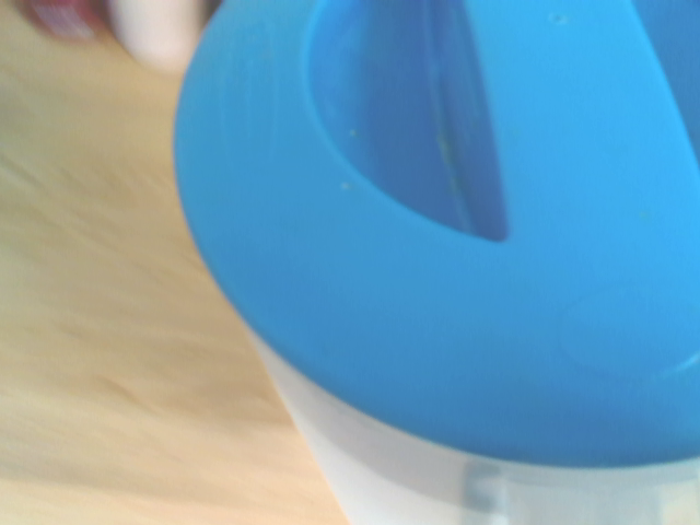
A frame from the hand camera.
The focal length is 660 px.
From where the picture was taken, the spot at (131,133) is about 49.8 centimeters away.
Between the spot at (136,296) and the spot at (156,42), the greater distance from the camera belongs to the spot at (156,42).
The spot at (15,228) lies at a distance from the spot at (131,133) of about 10.8 centimeters.
In camera coordinates, the spot at (91,272) has a depth of 43.9 centimeters.
The depth of the spot at (72,153) is 48.0 centimeters.
The range from the camera to the spot at (15,228) is 44.5 centimeters.
The spot at (8,212) appears at a camera distance of 44.9 centimeters.
The 3D distance between the spot at (91,272) and the spot at (156,42) comes to 18.5 centimeters.
